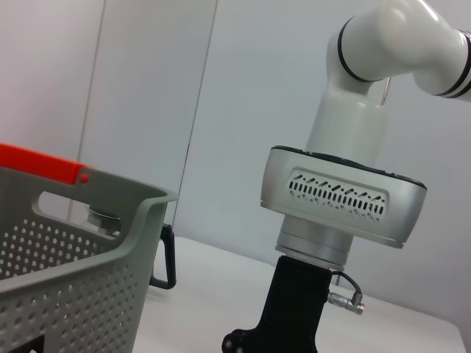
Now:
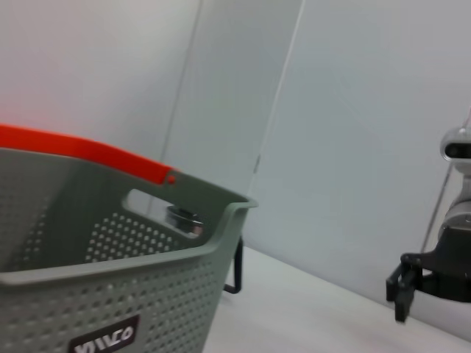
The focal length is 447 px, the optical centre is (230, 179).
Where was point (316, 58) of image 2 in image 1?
[237, 40]
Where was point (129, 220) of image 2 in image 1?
[41, 226]
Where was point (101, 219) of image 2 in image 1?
[10, 227]
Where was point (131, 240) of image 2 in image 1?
[45, 247]
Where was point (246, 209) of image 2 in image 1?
[163, 203]
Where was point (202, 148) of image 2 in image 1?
[125, 141]
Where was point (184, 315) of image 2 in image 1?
[101, 325]
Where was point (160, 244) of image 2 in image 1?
[77, 249]
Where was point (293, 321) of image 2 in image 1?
[230, 309]
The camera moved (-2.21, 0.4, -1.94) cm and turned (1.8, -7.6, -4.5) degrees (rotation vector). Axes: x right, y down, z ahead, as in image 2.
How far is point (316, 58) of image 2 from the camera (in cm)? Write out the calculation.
Match in image 1: (237, 40)
Lens distortion: small
With the camera's turn undone = (237, 40) rotated by (-1.8, 7.6, 4.5) degrees = (307, 57)
Parallax in x = 307 - 316 = -9 px, too small to triangulate
Estimated depth ≈ 100.1 cm
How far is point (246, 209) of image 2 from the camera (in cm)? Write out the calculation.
Match in image 1: (163, 203)
Lens distortion: small
With the camera's turn undone = (163, 203) rotated by (-1.8, 7.6, 4.5) degrees = (220, 214)
Parallax in x = 220 - 246 = -26 px
Pixels from centre = 220 - 230 = -10 px
Depth = (focal length × move right - pixels from centre × move ahead) / parallax = (447 × (-2.21) - (-10) × (-1.94)) / (-26) = (-987.87 - 19.4) / (-26) = -1007.27 / (-26) = 38.7 cm
